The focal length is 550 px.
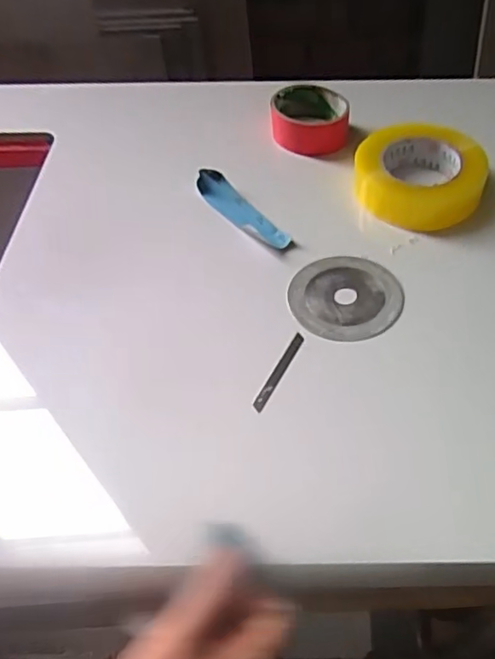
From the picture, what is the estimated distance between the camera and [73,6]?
1.01 meters

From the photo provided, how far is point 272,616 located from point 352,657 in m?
0.61

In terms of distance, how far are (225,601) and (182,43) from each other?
3.199 ft

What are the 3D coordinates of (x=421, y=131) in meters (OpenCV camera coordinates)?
(0.186, -0.197, 0.580)

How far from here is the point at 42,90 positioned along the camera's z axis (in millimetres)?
787

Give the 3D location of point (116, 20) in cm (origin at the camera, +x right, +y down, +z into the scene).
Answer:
(-20.4, -50.6, 104.1)

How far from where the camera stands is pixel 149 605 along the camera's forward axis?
0.34 m

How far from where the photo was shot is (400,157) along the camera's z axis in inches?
23.25

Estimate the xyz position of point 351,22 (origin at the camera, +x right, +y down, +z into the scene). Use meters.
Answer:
(0.213, -0.568, 1.115)

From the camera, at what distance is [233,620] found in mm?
316

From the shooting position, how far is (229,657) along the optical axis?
1.010 ft

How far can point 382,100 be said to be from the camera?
740 millimetres

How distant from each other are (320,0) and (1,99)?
625 mm

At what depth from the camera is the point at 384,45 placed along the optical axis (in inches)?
44.64

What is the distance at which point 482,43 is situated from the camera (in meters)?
1.60
